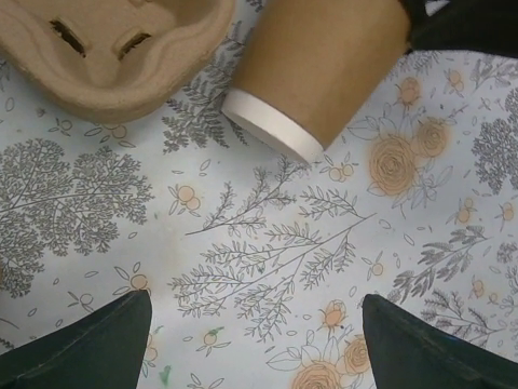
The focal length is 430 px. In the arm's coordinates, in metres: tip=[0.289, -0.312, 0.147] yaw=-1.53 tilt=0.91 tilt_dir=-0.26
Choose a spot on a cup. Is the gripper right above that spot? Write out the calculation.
Cup: pixel (324, 45)
Where the gripper would land: (186, 277)
Gap right in the image ≈ 0.049 m
Gap up in the image ≈ 0.115 m
Image right, in the arm's axes = (cos(yaw), sin(yaw)) = (cos(-1.53), sin(-1.53)) = (0.041, -0.999)
Image up, in the arm's axes = (-sin(yaw), cos(yaw)) = (0.999, 0.041)
Move = gap right * image right + gap up * image up = 0.049 * (0.041, -0.999) + 0.115 * (0.999, 0.041) = (0.117, -0.044) m
Target = tip + move = (0.289, -0.312) + (0.117, -0.044) = (0.406, -0.356) m
Length of the move = sqrt(0.117^2 + (-0.044)^2) = 0.125 m
Lined up (within 0.02 m)? 0.125 >= 0.02, so no
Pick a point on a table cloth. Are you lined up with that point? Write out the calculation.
Table cloth: pixel (458, 202)
Where the gripper would land: (186, 277)
Gap right in the image ≈ 0.213 m
Gap up in the image ≈ 0.054 m
Image right, in the arm's axes = (cos(yaw), sin(yaw)) = (cos(-1.53), sin(-1.53)) = (0.041, -0.999)
Image up, in the arm's axes = (-sin(yaw), cos(yaw)) = (0.999, 0.041)
Move = gap right * image right + gap up * image up = 0.213 * (0.041, -0.999) + 0.054 * (0.999, 0.041) = (0.063, -0.211) m
Target = tip + move = (0.289, -0.312) + (0.063, -0.211) = (0.352, -0.523) m
Length of the move = sqrt(0.063^2 + (-0.211)^2) = 0.220 m
Lined up (within 0.02 m)? 0.220 >= 0.02, so no
